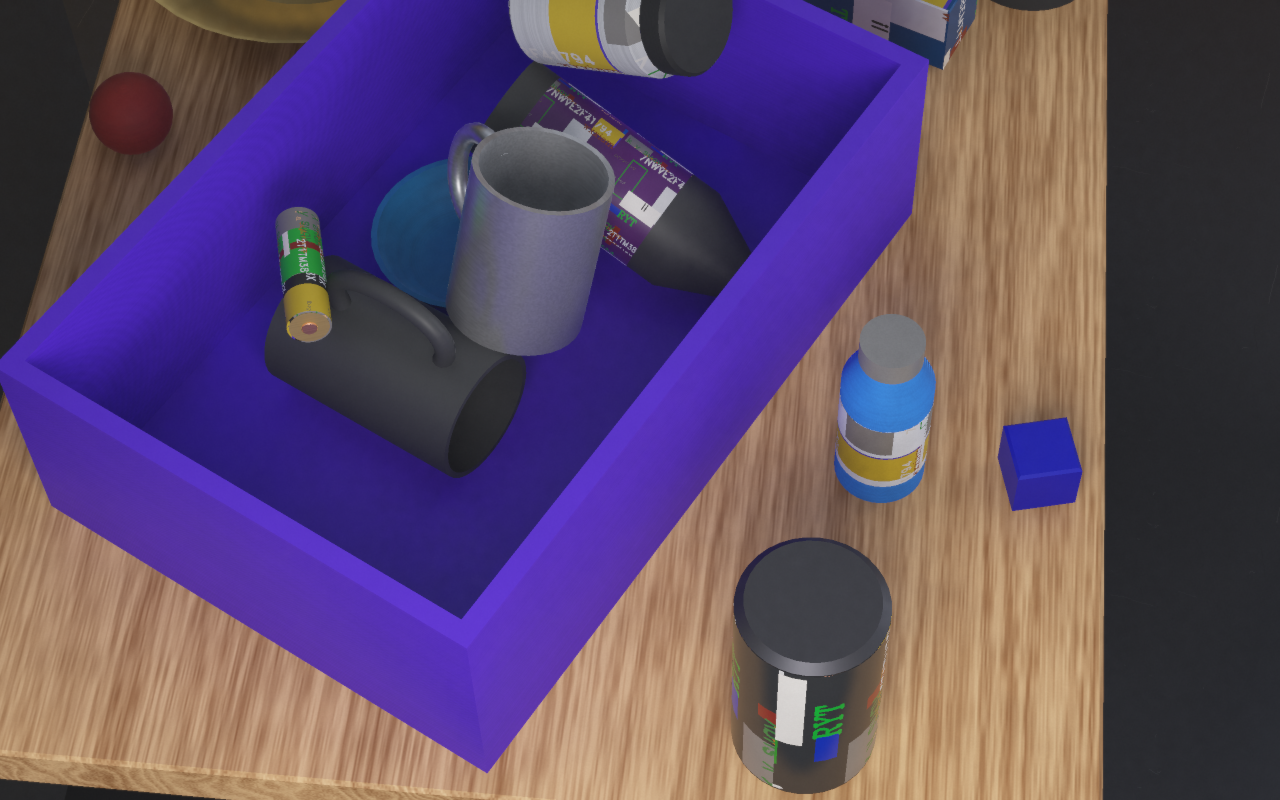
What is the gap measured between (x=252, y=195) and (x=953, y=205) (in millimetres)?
362

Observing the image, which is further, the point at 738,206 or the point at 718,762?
the point at 738,206

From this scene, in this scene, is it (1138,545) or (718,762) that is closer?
(718,762)

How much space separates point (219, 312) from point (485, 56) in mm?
224

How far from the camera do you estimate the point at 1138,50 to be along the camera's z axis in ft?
7.752

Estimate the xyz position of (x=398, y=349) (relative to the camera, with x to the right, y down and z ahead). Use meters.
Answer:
(-0.114, -0.024, 1.183)

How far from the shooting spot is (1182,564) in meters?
2.056

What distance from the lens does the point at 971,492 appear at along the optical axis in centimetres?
121.4

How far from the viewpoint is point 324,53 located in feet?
4.012

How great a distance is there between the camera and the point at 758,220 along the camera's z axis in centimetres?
130.4

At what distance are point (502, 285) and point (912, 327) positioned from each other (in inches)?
7.46

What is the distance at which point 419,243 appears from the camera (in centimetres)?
129.4

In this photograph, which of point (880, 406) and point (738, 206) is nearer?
point (880, 406)

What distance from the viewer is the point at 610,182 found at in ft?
3.810

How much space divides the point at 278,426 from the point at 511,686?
0.693 ft

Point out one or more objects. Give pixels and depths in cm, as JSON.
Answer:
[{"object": "battery", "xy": [303, 275], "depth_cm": 116.9}]

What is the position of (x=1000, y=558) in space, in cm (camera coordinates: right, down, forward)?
(17.1, 7.5, 119.3)

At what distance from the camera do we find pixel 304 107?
1231mm
